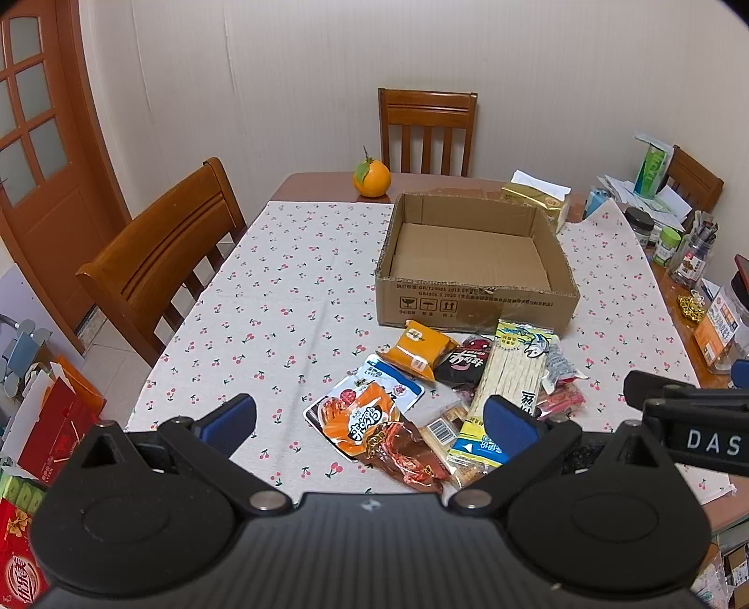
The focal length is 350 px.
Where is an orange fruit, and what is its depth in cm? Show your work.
Pixel: (370, 176)
Endpoints: (357, 166), (386, 191)
Apparent size = sqrt((386 - 357)^2 + (191 - 166)^2) = 38 px
Real size ≈ 7.8 cm
Depth = focal length * real size / apparent size = 350 * 7.8 / 38 = 71.8 cm
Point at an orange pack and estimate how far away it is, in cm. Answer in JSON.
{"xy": [420, 345], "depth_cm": 38.7}
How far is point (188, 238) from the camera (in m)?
0.578
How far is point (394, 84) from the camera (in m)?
1.165
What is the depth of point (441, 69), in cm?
109.3
